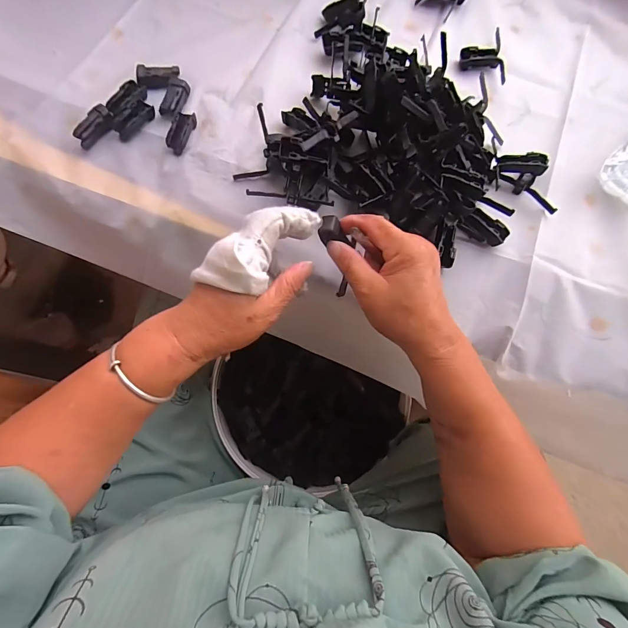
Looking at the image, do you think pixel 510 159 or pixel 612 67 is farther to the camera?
pixel 612 67

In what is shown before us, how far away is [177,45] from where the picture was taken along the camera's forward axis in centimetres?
40.7

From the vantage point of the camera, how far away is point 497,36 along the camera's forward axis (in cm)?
41.2

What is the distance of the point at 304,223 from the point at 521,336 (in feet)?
0.744

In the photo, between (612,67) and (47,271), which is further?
(47,271)

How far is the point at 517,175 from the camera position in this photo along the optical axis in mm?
353

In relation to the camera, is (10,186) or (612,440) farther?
(10,186)

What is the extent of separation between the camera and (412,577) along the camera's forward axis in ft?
0.690

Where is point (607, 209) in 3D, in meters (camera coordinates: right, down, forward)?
(0.308, -0.110, 0.355)

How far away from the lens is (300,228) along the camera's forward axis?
0.262 m

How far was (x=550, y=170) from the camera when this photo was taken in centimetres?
36.2

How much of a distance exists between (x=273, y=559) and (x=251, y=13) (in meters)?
0.570

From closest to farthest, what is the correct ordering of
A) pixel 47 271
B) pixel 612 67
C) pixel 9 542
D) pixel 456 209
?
pixel 9 542
pixel 456 209
pixel 612 67
pixel 47 271

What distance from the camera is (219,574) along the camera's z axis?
19.2 centimetres

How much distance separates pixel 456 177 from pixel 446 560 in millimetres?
301

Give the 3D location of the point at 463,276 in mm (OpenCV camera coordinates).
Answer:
(150, -38, 339)

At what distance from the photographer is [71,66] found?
0.386 meters

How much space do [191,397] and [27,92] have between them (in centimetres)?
39.3

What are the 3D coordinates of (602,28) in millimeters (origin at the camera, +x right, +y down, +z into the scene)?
(369, -364, 432)

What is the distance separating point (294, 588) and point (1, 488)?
0.179 metres

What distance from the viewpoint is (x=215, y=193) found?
0.350 meters

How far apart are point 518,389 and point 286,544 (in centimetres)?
23.8

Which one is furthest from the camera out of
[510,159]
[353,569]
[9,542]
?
[510,159]
